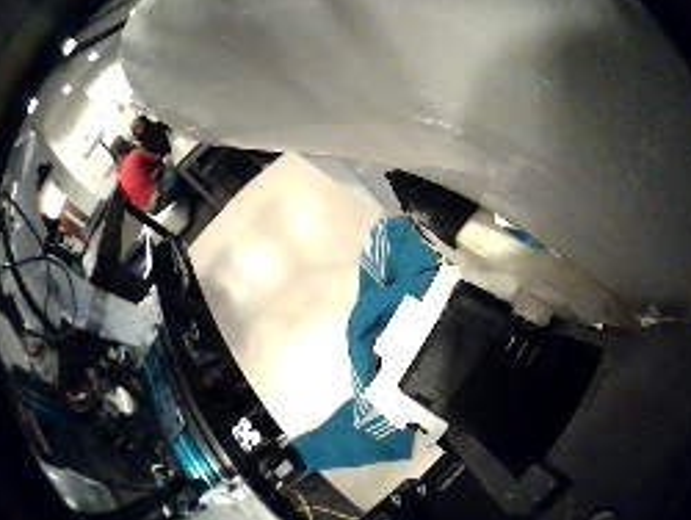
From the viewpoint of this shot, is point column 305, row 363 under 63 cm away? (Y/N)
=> Y.
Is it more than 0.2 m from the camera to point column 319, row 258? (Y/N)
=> Y.
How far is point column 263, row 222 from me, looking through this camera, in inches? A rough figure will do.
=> Roughly 19 in.
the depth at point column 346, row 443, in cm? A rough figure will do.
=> Roughly 23 cm.
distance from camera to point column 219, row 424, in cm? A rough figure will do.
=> Roughly 28 cm.
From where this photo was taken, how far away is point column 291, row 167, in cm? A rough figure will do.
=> Roughly 57 cm.
